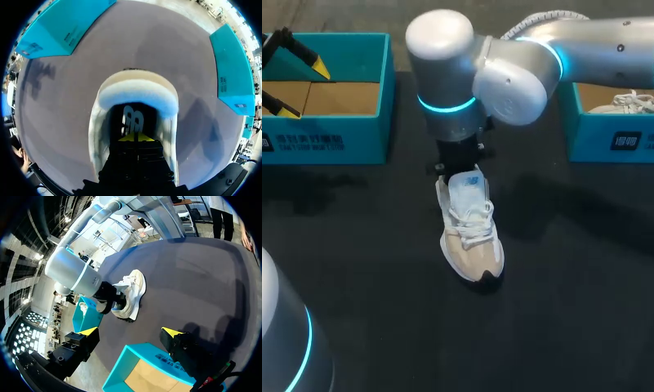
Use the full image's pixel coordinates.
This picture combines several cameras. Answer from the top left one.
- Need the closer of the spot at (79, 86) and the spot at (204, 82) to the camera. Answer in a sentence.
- The spot at (79, 86) is nearer the lens.
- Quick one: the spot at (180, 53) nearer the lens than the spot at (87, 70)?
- No
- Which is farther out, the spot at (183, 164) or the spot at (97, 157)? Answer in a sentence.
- It would be the spot at (183, 164).
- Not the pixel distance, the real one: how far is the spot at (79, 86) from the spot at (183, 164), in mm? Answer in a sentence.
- It comes to 317mm.
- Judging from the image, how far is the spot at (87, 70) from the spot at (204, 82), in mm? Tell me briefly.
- roughly 278mm
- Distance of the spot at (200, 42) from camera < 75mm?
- No
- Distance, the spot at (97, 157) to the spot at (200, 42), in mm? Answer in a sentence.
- They're about 375mm apart.
